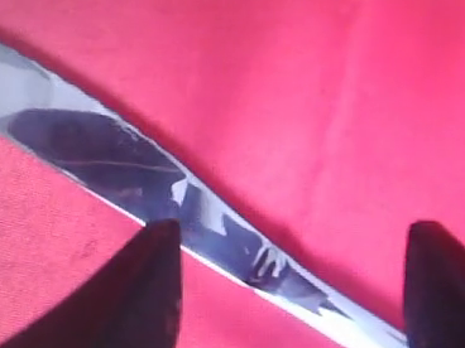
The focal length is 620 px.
In the eye-in-hand camera, the up/down gap between the gripper's aim and the red cloth at column 387, row 22 is 36 millimetres up.
The lateral offset of the knife at column 10, row 92 from the gripper fingertips is 61 millimetres to the left.
Measured left/right from the fingertips, the red cloth at column 387, row 22 sits 23 millimetres to the right.
